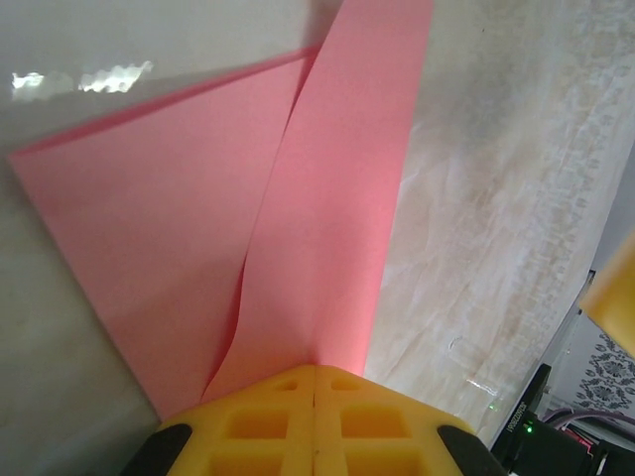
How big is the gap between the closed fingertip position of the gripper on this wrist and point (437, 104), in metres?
0.076

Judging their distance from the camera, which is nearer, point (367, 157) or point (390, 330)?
point (367, 157)

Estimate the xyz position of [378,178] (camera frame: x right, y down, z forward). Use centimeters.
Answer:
(1.5, -1.4, 8.7)

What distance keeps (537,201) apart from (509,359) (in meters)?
0.145

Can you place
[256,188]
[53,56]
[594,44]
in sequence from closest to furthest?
[53,56] → [256,188] → [594,44]

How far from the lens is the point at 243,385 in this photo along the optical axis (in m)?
0.076

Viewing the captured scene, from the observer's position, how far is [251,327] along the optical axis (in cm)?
7.3

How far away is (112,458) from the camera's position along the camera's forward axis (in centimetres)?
6.0

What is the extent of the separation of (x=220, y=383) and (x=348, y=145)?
0.169 ft

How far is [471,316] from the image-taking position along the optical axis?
0.180m

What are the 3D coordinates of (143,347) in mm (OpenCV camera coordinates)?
(-25, 16, 58)

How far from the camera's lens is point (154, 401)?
2.46 inches

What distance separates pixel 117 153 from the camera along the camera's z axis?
0.047 meters

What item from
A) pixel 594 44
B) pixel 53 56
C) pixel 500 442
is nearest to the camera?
pixel 53 56

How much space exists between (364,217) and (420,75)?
0.034 m

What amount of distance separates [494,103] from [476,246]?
0.056m

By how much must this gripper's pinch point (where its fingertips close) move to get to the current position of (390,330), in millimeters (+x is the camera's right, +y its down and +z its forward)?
(24, -7, 26)

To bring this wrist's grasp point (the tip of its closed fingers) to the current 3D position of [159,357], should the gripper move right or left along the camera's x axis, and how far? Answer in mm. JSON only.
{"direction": "left", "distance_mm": 24}

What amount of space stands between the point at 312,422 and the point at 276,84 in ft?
0.180

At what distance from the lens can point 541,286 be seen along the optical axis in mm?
292

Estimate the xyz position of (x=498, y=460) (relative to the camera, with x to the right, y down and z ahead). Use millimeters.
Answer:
(188, 219, 386)

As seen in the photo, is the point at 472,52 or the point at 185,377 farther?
the point at 472,52

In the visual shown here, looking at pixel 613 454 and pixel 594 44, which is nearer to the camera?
pixel 594 44

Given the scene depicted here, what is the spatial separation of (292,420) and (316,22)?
65mm

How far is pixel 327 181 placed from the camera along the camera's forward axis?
0.076m

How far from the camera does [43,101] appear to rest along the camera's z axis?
40mm

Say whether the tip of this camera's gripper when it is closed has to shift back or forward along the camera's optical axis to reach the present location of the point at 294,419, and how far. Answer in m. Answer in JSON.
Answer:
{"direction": "back", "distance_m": 0.028}
